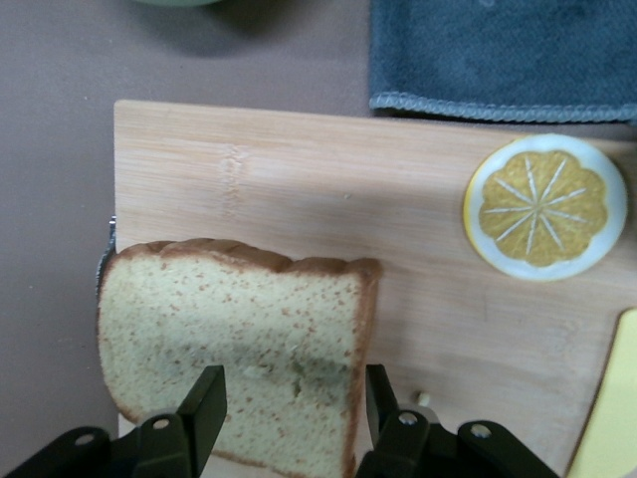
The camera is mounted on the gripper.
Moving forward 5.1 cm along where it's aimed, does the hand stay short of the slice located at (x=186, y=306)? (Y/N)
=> N
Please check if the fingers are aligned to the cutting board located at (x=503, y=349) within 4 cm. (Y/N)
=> N
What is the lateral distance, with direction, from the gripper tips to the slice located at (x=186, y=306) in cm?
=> Just about 5.4 cm to the left.
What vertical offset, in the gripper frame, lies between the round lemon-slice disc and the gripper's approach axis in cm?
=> It's 7.2 cm up.
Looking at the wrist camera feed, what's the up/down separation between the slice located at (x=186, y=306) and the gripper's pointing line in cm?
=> Nudge it 2.5 cm up.
